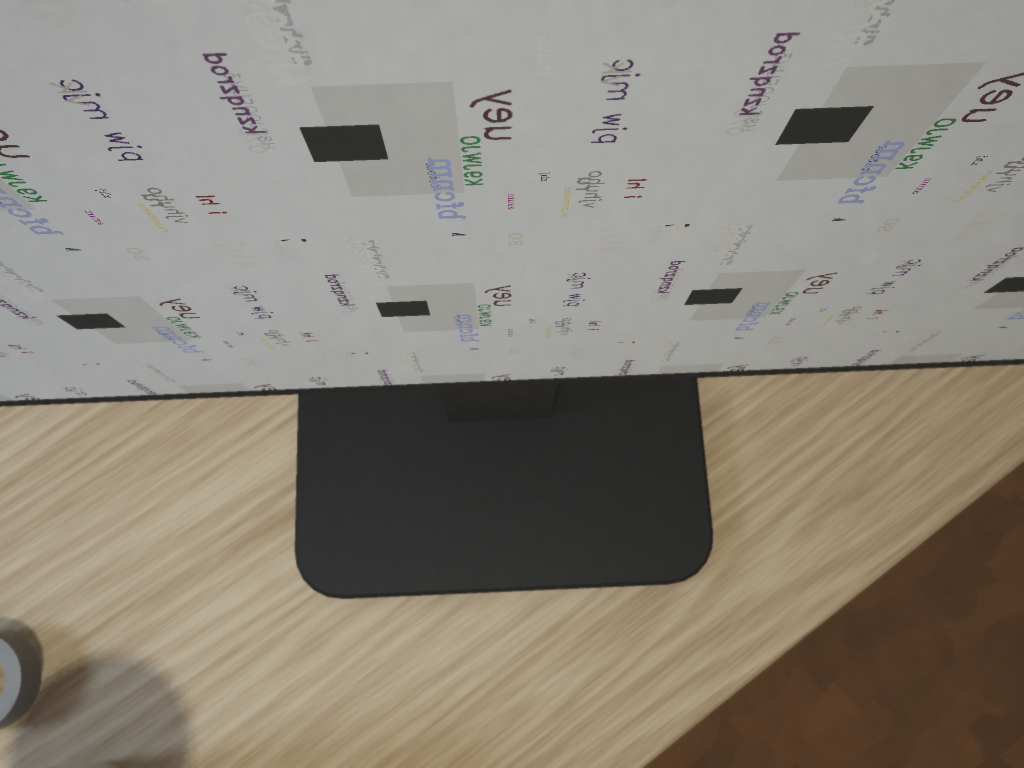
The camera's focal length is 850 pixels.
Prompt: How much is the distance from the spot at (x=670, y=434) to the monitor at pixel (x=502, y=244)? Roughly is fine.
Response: 265 millimetres

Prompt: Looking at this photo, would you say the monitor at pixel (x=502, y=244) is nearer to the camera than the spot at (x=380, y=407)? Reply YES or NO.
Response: YES

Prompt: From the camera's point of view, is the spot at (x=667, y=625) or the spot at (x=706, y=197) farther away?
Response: The spot at (x=667, y=625)

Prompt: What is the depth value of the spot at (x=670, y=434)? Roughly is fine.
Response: 457 millimetres

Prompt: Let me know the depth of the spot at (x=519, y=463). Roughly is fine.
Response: 453 millimetres

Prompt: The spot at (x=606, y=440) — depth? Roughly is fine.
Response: 457 millimetres

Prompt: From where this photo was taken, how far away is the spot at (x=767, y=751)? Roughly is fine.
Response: 1221 millimetres

